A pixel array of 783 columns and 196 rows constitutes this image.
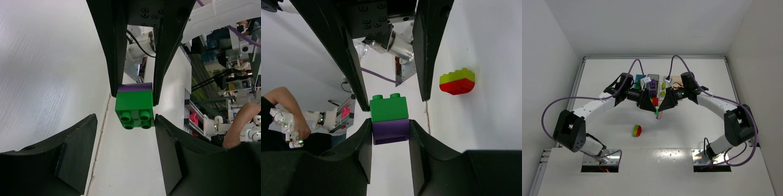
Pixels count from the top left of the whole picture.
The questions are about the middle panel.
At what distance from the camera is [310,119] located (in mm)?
1000

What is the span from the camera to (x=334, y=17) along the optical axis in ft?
0.332

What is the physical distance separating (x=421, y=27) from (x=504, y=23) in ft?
0.845

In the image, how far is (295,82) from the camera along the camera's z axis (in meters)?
1.365

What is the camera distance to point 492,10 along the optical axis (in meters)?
0.312

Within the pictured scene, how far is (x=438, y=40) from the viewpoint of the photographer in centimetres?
12.3

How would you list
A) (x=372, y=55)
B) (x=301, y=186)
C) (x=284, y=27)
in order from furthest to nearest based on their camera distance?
(x=284, y=27)
(x=372, y=55)
(x=301, y=186)

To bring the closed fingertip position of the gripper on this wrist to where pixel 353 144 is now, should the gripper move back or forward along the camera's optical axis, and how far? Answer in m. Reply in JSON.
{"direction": "back", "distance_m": 0.061}

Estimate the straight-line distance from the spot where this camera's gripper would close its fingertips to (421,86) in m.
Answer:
0.046

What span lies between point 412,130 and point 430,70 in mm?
54

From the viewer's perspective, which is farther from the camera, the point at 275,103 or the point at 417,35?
the point at 275,103

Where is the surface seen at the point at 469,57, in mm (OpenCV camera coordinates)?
(157, -88, 334)

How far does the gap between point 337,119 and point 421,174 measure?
1000 millimetres

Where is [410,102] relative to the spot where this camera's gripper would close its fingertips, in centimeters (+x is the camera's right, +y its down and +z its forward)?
(4.7, -1.3, 31.2)

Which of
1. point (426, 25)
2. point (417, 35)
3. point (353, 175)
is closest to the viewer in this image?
point (353, 175)

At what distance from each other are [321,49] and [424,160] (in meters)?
1.145

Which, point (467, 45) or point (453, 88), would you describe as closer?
point (453, 88)

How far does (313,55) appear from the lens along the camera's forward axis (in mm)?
1088

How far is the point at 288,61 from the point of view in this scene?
1.117 metres

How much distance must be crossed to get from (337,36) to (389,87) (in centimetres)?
47.5

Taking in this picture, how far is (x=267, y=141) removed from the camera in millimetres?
834

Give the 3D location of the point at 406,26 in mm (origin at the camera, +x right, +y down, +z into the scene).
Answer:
(43, -264, 571)

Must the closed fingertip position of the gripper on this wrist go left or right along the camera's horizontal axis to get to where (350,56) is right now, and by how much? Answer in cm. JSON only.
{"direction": "left", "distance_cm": 3.0}

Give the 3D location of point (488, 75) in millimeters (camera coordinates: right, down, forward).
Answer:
(172, -44, 291)

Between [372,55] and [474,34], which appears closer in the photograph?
[474,34]

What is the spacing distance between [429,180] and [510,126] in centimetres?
24.2

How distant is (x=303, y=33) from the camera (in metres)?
0.919
